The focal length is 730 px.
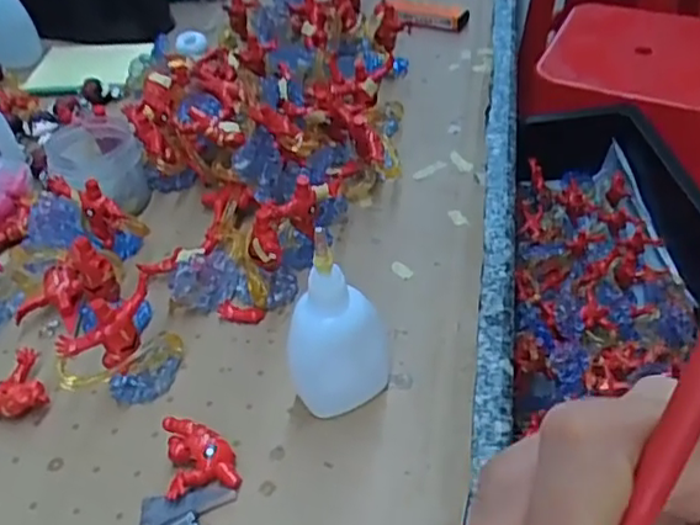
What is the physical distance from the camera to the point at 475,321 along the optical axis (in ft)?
1.229

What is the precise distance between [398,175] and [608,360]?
0.938 ft

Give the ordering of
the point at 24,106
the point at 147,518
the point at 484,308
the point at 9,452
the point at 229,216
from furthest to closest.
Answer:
the point at 24,106 > the point at 229,216 > the point at 484,308 > the point at 9,452 > the point at 147,518

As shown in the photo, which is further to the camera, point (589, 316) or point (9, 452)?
point (589, 316)

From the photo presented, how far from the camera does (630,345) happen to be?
0.624m

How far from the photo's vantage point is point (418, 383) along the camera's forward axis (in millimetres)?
348

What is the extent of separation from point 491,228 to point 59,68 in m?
0.417

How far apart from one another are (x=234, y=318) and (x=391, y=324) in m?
0.084

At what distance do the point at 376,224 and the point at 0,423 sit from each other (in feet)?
0.731

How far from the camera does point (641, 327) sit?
64.7cm

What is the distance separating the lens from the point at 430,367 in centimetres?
35.3

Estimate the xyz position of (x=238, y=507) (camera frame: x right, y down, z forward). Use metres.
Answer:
(-0.047, 0.103, 0.309)

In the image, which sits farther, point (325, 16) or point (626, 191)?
point (626, 191)

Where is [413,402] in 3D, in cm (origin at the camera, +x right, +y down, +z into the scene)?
(3.0, 6.6, 34.2)

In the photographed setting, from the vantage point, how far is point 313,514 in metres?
0.307

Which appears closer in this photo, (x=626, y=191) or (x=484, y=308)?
(x=484, y=308)

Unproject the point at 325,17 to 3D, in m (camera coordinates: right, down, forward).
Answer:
(-0.019, -0.195, 0.583)

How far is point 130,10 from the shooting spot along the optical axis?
2.157 ft

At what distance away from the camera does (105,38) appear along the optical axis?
0.679m

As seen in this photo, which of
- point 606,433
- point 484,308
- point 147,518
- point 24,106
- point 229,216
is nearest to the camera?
point 606,433

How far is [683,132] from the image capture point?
974 millimetres

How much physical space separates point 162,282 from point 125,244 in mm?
45

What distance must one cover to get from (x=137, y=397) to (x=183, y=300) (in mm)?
58
